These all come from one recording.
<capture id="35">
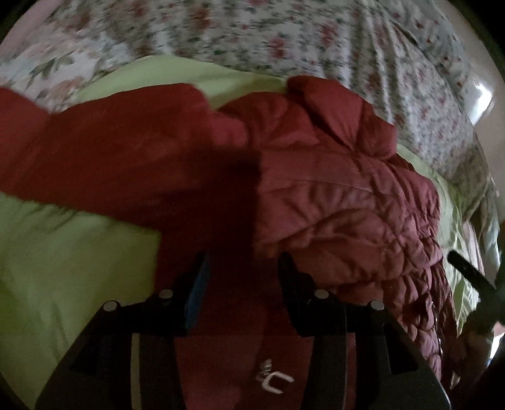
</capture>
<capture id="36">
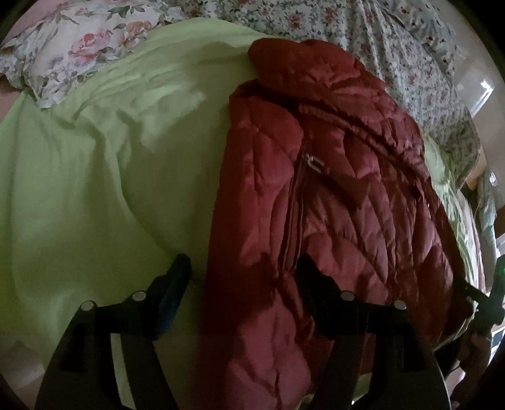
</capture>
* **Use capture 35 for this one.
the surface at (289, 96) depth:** 10.3 inches
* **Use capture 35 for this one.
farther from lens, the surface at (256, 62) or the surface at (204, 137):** the surface at (256, 62)
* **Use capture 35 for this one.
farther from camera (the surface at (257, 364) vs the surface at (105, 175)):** the surface at (105, 175)
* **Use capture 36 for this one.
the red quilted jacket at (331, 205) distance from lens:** 7.0 inches
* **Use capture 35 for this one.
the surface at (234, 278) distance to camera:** 5.5 inches
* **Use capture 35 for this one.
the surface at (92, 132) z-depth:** 6.1 inches
